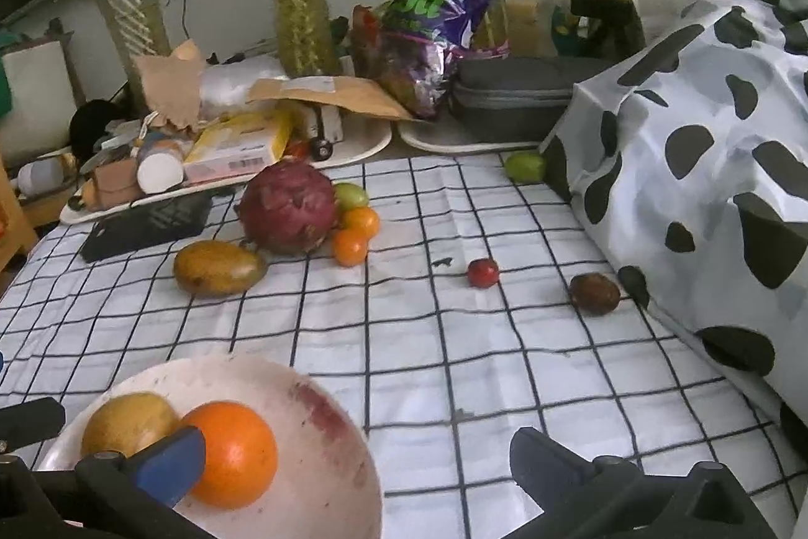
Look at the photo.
1. If the matte yellow-brown fruit at (126, 423) were pushed sideways until it fit snugly against the scaly dragon fruit at (287, 205), which way would it travel in the photo, right or left?
1) left 2) right
2
2. With 12 o'clock as straight ahead, which is closer to the direction of the smooth orange at (232, 454) for a viewer in front of the camera looking back at it: 3 o'clock or 9 o'clock?
1) 3 o'clock 2) 9 o'clock
1
3. To tow the oval mango closer to the centre of the photo, which side of it should the rope be tied to, left or right?
1) left 2) right
2
4. If this image were shown on a transparent display and viewed from its front, is the scaly dragon fruit at (287, 205) to the right or left of the matte yellow-brown fruit at (126, 423)?
1) right 2) left
1
